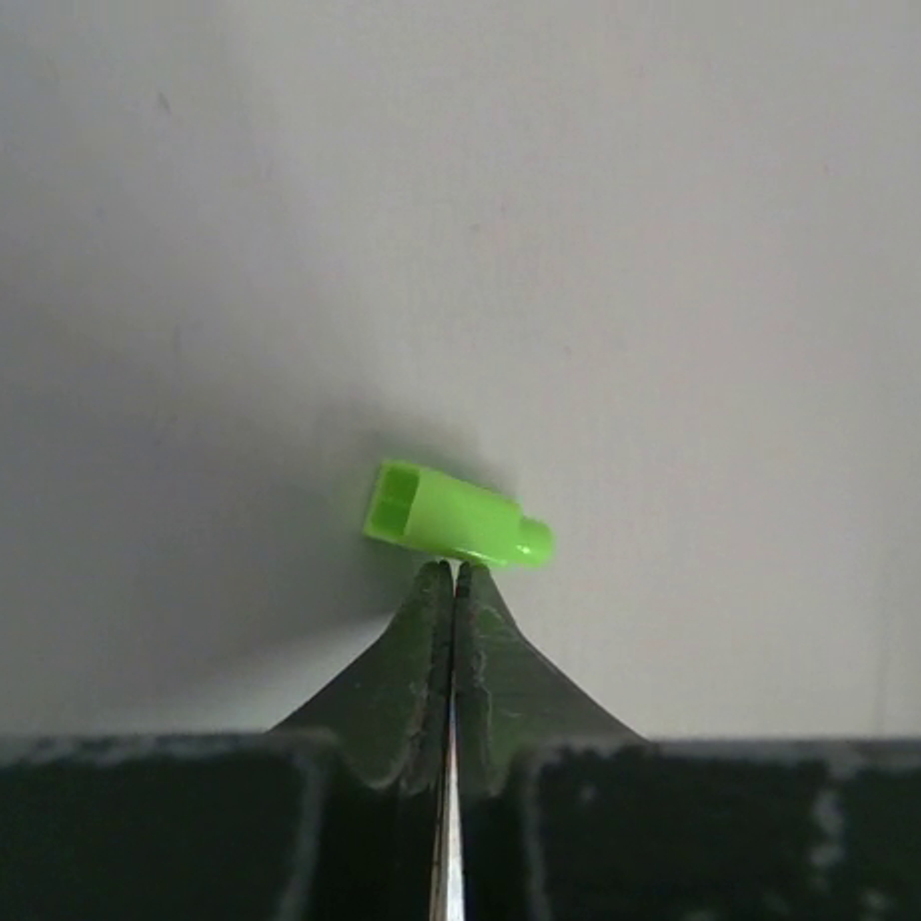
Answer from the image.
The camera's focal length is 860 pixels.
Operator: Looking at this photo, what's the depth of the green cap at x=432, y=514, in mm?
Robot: 138 mm
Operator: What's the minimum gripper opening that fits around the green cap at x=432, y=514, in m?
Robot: 0.012 m
